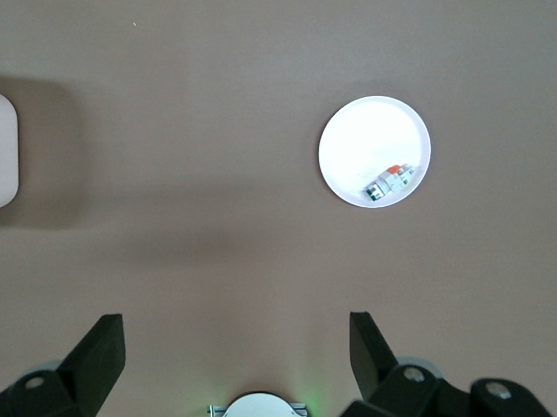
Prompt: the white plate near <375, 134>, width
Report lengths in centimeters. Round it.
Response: Just about 18 cm.

